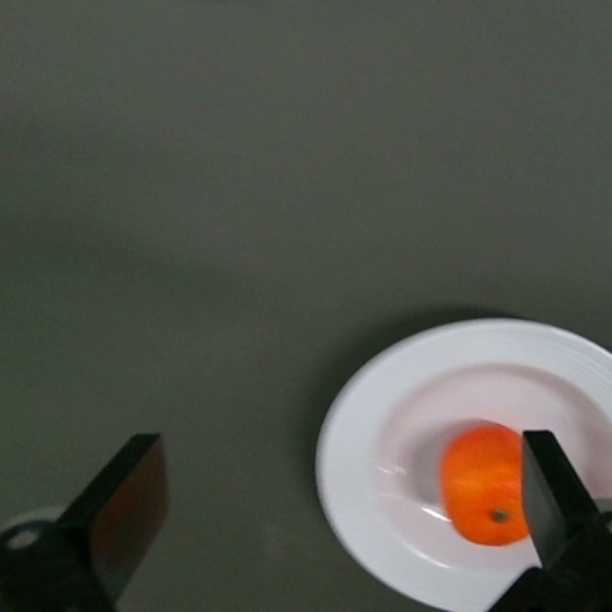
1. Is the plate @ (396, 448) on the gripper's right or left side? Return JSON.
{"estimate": "right"}
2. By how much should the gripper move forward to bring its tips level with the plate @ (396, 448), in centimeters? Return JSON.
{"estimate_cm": 22.3}
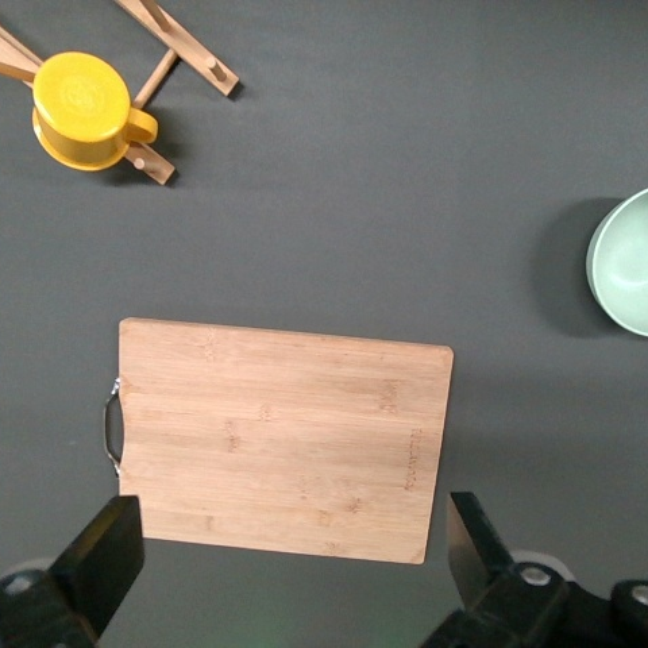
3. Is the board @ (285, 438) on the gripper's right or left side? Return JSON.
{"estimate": "left"}
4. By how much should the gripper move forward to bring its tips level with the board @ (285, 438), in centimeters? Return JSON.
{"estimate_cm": 36.4}
